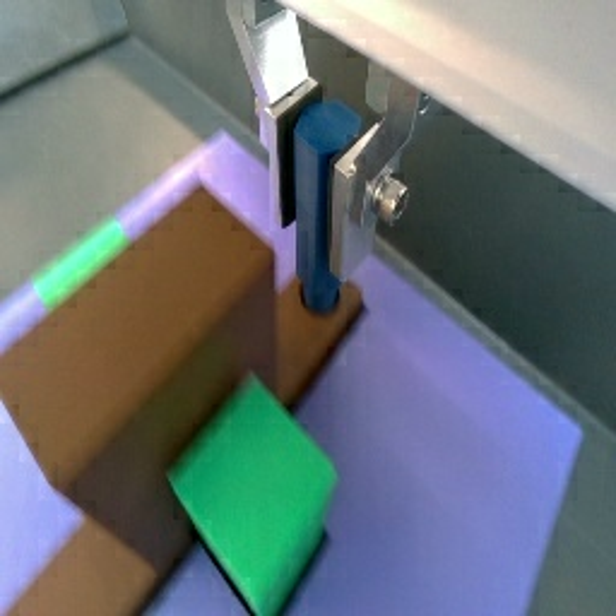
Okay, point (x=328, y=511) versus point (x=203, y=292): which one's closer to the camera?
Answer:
point (x=203, y=292)
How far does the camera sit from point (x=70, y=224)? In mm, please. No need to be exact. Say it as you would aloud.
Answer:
two hundred seventy-six millimetres
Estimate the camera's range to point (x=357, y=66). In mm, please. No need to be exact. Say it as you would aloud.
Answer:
two hundred thirty-nine millimetres
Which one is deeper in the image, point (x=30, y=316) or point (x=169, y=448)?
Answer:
point (x=30, y=316)
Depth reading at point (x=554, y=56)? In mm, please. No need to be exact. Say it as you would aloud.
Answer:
fifty-five millimetres
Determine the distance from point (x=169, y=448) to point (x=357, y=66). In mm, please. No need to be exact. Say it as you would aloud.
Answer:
two hundred fourteen millimetres
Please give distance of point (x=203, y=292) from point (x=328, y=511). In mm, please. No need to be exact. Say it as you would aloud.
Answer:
eighty-eight millimetres
